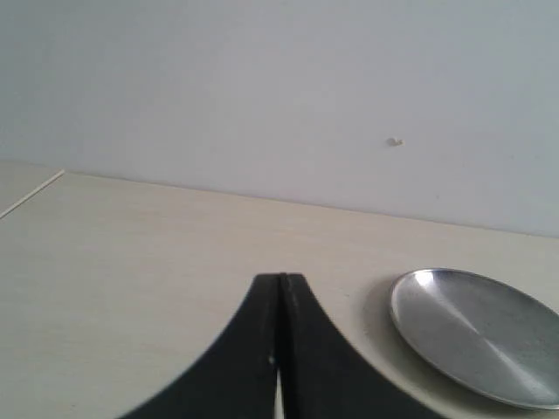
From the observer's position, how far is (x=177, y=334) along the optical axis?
0.408 meters

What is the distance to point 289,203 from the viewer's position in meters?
0.710

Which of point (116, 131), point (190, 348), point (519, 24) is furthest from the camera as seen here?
point (116, 131)

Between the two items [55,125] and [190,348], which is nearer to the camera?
[190,348]

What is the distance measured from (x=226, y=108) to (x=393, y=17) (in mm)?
268

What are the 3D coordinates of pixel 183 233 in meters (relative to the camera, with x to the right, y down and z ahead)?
(-0.127, 0.059, 0.581)

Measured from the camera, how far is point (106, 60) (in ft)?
2.085

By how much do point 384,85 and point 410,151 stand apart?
113 millimetres

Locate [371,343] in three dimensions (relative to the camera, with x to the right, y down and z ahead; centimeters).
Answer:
(9.3, 15.2, 42.9)

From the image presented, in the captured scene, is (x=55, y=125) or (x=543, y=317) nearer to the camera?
(x=543, y=317)

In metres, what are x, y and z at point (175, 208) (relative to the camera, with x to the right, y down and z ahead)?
(-0.153, 0.027, 0.645)

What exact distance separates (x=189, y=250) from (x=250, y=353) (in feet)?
1.575

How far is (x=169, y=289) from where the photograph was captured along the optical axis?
46.9 cm

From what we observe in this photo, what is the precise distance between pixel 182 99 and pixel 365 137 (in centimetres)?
28.5

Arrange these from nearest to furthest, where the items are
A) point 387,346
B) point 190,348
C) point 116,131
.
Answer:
point 190,348 < point 387,346 < point 116,131

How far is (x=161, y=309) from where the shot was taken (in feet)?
1.440

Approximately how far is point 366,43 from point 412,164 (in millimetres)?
201

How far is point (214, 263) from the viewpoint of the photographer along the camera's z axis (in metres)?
0.525

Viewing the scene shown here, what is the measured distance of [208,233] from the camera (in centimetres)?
58.9

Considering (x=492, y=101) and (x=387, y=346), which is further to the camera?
(x=492, y=101)

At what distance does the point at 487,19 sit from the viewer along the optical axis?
0.580 metres

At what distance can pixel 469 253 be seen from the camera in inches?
24.63

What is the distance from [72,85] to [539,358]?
2.279 feet
